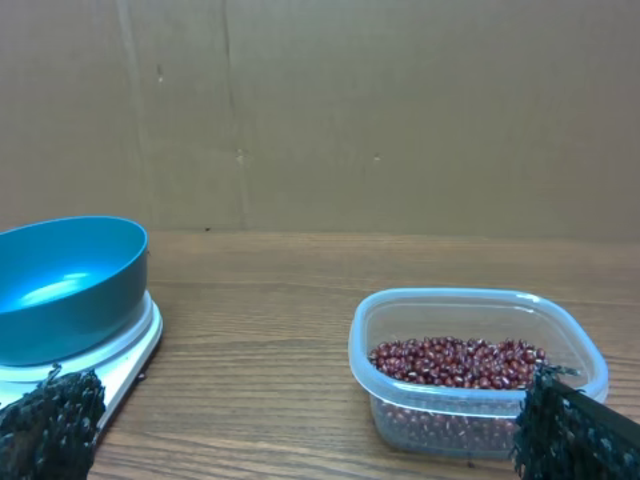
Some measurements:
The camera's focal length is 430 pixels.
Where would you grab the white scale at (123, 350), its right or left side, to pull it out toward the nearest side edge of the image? left
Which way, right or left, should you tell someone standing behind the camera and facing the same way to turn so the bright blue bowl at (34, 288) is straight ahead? left
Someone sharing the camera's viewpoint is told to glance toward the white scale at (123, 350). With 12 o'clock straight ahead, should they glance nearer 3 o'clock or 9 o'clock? 9 o'clock
